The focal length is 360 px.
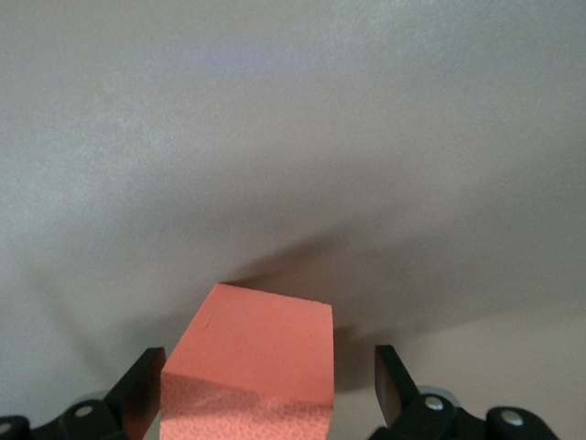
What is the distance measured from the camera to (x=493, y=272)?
158 mm

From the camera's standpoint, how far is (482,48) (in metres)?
0.129

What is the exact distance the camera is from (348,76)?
13.7 cm

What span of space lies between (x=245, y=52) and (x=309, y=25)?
2.6 cm

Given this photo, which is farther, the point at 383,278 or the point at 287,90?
the point at 383,278

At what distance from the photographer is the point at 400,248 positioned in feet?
0.521

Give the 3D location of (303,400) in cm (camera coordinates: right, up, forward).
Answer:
(0.3, -5.7, 11.3)

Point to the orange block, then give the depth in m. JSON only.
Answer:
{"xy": [253, 371], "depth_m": 0.121}

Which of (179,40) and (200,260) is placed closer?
(179,40)

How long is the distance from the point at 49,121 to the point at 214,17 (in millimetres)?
87

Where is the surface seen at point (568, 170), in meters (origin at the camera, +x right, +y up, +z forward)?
(0.110, 0.020, 0.141)

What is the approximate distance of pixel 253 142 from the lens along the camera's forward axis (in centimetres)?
14.9

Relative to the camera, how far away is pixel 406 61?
0.133 m

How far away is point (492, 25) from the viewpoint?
0.127 metres

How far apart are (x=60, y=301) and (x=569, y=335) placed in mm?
255

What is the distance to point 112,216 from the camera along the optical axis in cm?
16.7

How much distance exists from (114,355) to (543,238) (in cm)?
22.2

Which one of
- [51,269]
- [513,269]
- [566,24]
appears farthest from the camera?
[51,269]
